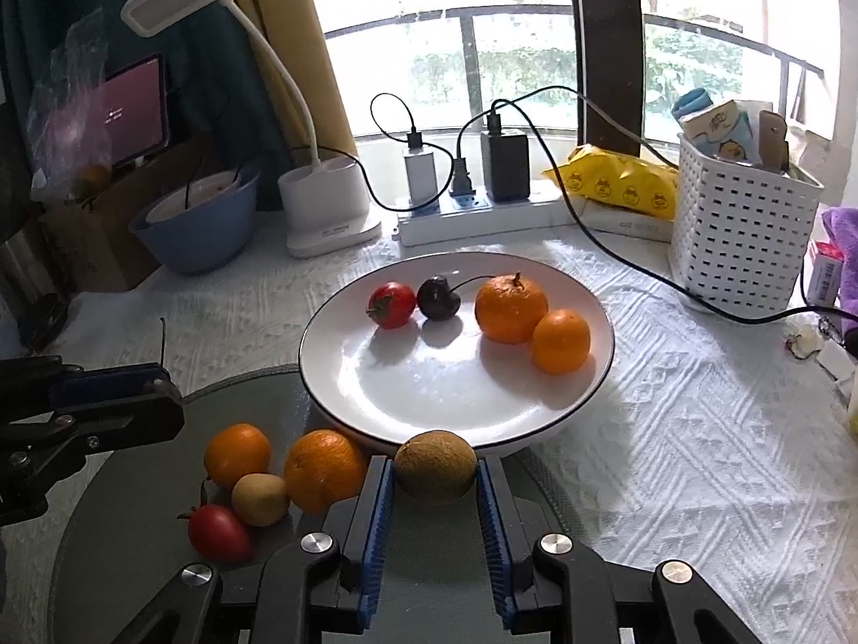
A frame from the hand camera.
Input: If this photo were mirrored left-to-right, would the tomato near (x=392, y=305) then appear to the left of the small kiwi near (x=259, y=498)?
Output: yes
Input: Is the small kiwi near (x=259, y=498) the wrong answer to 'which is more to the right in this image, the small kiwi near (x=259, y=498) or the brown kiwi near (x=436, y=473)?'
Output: yes
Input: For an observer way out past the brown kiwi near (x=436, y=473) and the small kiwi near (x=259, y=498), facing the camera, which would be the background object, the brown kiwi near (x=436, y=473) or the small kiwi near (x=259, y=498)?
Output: the brown kiwi
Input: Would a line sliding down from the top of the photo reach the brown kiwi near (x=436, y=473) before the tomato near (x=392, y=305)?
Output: no
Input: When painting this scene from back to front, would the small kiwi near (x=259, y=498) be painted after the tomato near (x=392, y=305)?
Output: yes
